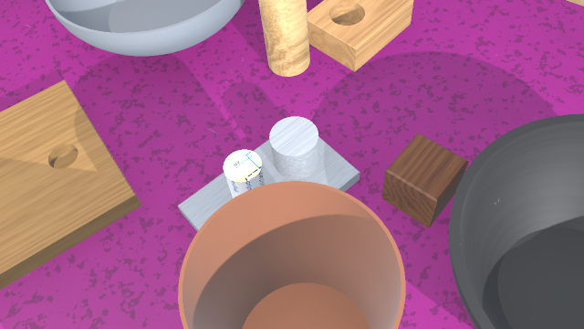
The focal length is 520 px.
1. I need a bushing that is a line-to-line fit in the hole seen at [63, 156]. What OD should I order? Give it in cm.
2cm.
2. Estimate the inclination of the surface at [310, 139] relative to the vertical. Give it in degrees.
90 deg.
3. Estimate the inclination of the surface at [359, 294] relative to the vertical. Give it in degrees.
3 deg.
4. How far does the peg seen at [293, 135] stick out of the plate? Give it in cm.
2cm.
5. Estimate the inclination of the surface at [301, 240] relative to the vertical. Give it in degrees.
2 deg.
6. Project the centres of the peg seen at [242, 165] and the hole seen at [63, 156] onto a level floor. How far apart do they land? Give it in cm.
12cm.
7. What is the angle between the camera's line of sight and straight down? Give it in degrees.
34 deg.
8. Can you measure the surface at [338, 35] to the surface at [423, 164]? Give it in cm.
12cm.
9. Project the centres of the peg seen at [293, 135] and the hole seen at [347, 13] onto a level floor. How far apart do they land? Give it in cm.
12cm.
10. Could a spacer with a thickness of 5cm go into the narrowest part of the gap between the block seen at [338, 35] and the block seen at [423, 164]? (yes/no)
Yes.
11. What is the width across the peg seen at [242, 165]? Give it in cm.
2cm.
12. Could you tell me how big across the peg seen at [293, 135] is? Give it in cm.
3cm.
